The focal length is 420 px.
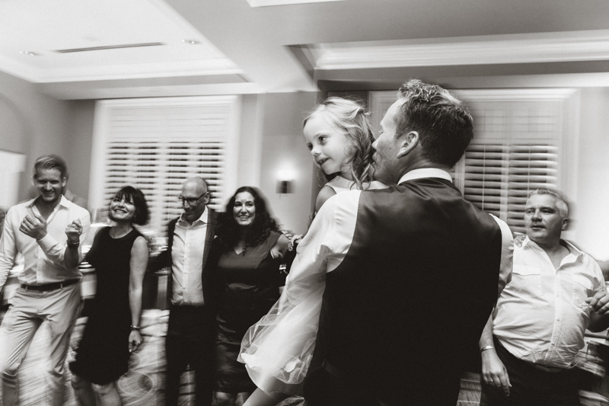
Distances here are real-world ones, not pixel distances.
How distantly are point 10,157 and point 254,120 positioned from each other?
3.74m

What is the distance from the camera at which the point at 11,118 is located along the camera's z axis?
6.31 metres

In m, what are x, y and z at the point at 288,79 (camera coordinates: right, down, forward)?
(-0.21, -1.58, 5.41)

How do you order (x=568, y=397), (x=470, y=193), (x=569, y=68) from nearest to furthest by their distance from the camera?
(x=568, y=397) < (x=569, y=68) < (x=470, y=193)

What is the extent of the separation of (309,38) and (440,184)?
3.64 meters

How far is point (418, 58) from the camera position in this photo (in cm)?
517

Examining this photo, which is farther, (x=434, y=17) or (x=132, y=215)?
(x=434, y=17)

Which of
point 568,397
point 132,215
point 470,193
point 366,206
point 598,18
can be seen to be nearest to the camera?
point 366,206

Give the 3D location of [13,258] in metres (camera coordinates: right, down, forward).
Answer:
(-2.08, 0.40, 3.02)

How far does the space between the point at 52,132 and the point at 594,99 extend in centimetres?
794

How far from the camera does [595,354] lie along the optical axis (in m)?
2.79

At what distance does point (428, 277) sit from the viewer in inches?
36.6

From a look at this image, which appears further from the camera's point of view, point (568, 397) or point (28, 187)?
point (28, 187)

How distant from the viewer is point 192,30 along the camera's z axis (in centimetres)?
470

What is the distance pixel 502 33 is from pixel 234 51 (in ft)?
8.90

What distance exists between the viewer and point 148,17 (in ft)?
15.1

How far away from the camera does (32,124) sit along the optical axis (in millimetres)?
6570

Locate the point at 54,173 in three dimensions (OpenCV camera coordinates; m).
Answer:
(-1.74, -0.21, 2.94)

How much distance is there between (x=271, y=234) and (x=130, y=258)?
919 millimetres

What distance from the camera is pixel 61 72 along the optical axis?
6.50 metres

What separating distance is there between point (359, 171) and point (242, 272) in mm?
1363

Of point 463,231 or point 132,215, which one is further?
point 132,215

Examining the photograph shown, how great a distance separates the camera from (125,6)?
14.2ft
